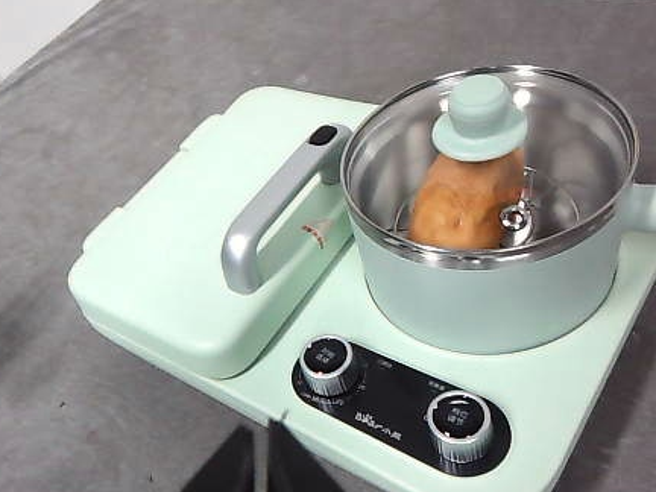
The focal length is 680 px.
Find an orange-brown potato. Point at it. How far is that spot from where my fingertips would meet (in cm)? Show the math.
Where the fingertips would meet: at (262, 448), depth ≈ 12.3 cm
Orange-brown potato: at (462, 198), depth ≈ 38.0 cm
Forward = object depth − fingertip depth = 38.0 − 12.3 = 25.7 cm
Right of the fingertips ≈ 11.3 cm
Down from the fingertips ≈ -7.7 cm
Distance = √(forward² + right² + down²) = √(25.7² + 11.3² + (-7.7)²) = 29.1 cm
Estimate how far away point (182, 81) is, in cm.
80.7
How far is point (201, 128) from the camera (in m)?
0.584
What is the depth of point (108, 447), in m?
0.501
